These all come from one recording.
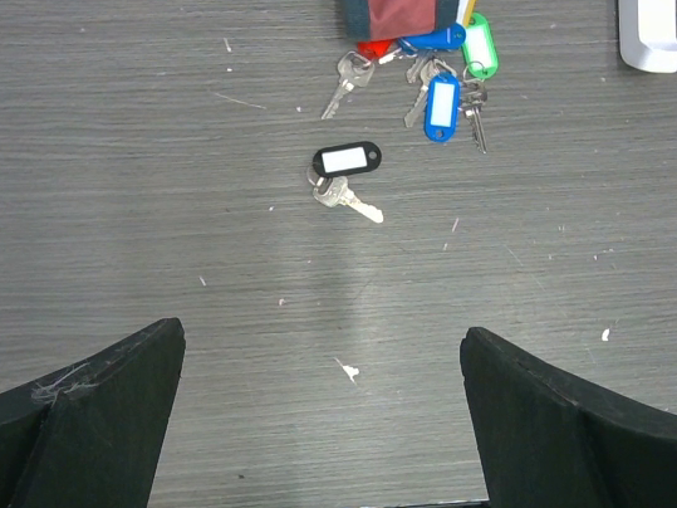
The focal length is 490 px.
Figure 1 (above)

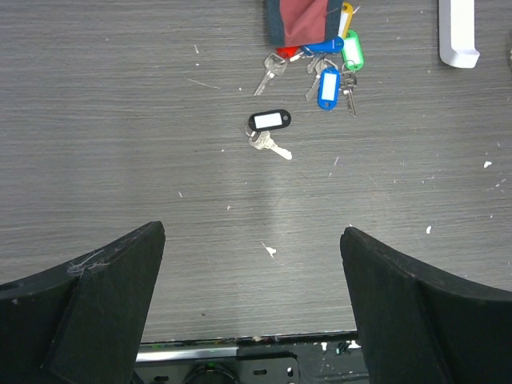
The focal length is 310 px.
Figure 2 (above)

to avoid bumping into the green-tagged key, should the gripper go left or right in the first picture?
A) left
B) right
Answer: A) left
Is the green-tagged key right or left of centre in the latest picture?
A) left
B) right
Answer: B) right
